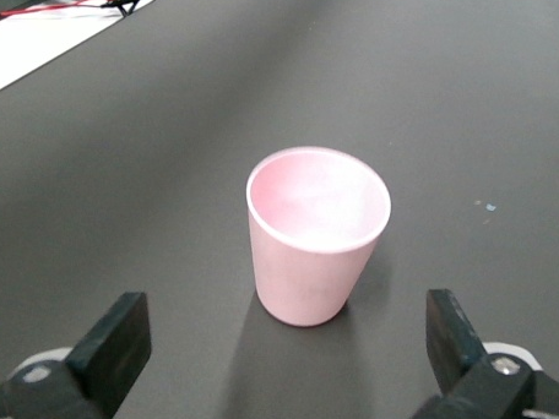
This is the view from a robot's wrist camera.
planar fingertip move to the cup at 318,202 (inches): right by 0.3; up by 0.6
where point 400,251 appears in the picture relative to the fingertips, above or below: above
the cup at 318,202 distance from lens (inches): 11.6
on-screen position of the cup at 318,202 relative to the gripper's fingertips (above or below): above
